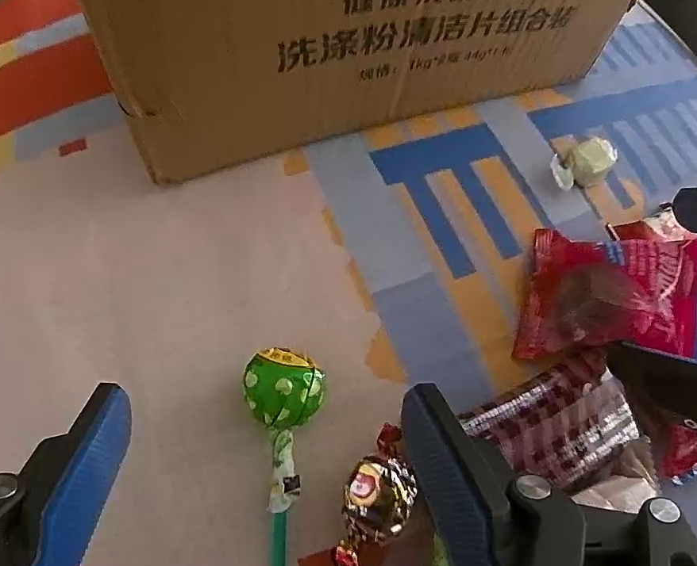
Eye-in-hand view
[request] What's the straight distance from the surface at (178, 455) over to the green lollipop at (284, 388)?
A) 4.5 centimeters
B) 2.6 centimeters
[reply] A)
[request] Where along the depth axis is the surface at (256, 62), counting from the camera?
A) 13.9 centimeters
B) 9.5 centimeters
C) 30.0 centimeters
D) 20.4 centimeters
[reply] A)
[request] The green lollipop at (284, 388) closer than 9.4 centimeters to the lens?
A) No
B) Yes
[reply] A)
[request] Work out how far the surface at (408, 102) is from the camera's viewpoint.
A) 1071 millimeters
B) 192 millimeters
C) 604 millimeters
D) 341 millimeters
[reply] B)
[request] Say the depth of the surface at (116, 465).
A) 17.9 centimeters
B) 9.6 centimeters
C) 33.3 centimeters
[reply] B)
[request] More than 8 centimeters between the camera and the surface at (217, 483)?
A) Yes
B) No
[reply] A)
